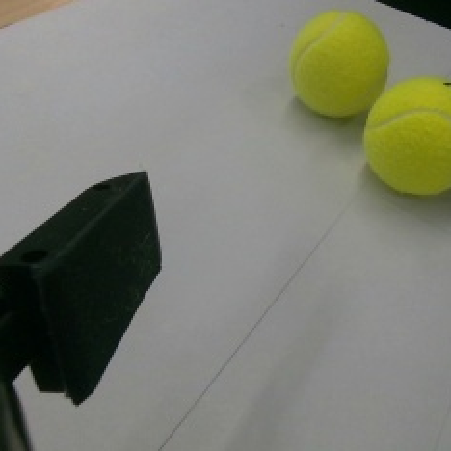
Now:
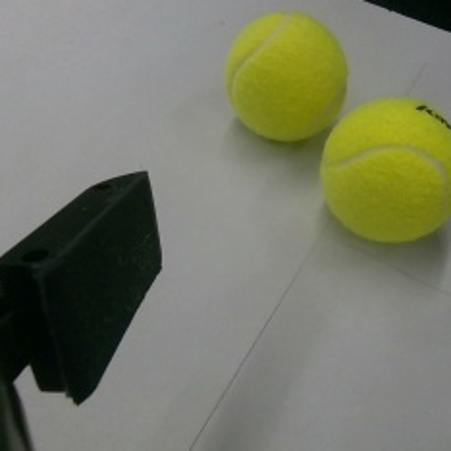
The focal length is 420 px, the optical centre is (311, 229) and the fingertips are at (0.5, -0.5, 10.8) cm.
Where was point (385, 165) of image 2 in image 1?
[417, 124]
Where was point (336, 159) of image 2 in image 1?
[378, 121]
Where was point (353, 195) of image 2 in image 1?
[390, 148]
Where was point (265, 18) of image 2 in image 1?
[325, 14]
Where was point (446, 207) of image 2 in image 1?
out of view
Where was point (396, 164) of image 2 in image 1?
[425, 123]
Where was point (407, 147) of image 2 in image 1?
[435, 111]
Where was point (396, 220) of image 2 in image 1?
[424, 170]
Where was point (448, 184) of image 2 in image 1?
out of view
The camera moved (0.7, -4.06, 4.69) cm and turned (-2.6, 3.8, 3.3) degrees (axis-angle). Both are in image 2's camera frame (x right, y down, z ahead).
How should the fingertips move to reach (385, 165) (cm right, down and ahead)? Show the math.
Match in image 1: (417, 124)
Lens distortion: small
Corrected for the turn = (417, 124) rotated by (2.6, -3.8, -3.3) degrees = (382, 100)
Disparity in y = 100 - 165 = -65 px
Pixels from centre = 100 - 229 = -129 px
Depth = (focal length * move down - pixels from centre * move ahead) / disparity = (420 * (-4.06) - (-129) * 4.69) / (-65) = (-1705.2 - (-605.01)) / (-65) = -1100.19 / (-65) = 16.9 cm
Right of the camera = (x - centre x) * depth / focal length = (385 - 311) * 16.9 / 420 = 3.0 cm
Down from the camera = (y - centre y) * depth / focal length = (165 - 229) * 16.9 / 420 = -2.6 cm
From the fingertips = (right, down, depth) - fingertips = (3.0, -2.6, 16.9) - (0.5, -0.5, 10.8) = (2.5, -2.1, 6.1) cm
Between the fingers? no
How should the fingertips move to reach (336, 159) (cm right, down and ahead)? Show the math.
Match in image 1: (378, 121)
Lens distortion: small
Corrected for the turn = (378, 121) rotated by (2.6, -3.8, -3.3) degrees = (343, 98)
Disparity in y = 98 - 159 = -61 px
Pixels from centre = 98 - 229 = -131 px
Depth = (focal length * move down - pixels from centre * move ahead) / disparity = (420 * (-4.06) - (-131) * 4.69) / (-61) = (-1705.2 - (-614.39)) / (-61) = -1090.81 / (-61) = 17.9 cm
Right of the camera = (x - centre x) * depth / focal length = (336 - 311) * 17.9 / 420 = 1.1 cm
Down from the camera = (y - centre y) * depth / focal length = (159 - 229) * 17.9 / 420 = -3.0 cm
From the fingertips = (right, down, depth) - fingertips = (1.1, -3.0, 17.9) - (0.5, -0.5, 10.8) = (0.6, -2.5, 7.1) cm
Between the fingers? no
